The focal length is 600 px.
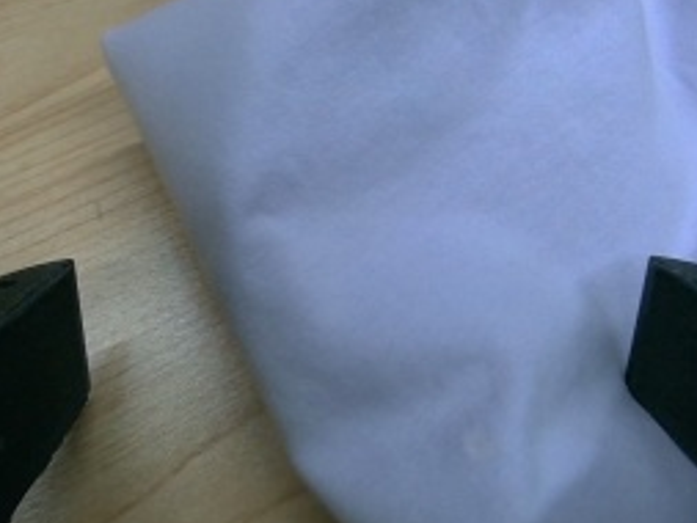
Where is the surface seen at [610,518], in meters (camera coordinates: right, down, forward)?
(0.040, 0.040, 0.096)

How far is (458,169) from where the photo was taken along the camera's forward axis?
0.122 meters

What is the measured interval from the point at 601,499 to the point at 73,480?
8.3cm

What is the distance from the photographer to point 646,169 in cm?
13.3

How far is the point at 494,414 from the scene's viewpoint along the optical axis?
0.327ft

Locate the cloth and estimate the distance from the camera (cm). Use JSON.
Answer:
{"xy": [483, 196], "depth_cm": 12.0}

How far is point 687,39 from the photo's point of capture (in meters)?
0.144

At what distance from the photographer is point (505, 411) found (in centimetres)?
10.0

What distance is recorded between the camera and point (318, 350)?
94 mm

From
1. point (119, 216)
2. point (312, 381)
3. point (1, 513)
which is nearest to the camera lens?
point (1, 513)

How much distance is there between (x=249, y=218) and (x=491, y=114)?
60mm

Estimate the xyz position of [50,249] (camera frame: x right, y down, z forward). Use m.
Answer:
(-0.056, -0.002, 0.108)

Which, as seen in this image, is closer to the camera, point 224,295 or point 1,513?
point 1,513

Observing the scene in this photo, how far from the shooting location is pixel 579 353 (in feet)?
0.348

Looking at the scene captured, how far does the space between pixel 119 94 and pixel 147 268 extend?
0.042m

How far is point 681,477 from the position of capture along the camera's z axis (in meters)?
0.097

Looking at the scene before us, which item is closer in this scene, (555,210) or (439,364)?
(439,364)

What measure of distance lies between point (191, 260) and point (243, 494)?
0.137ft
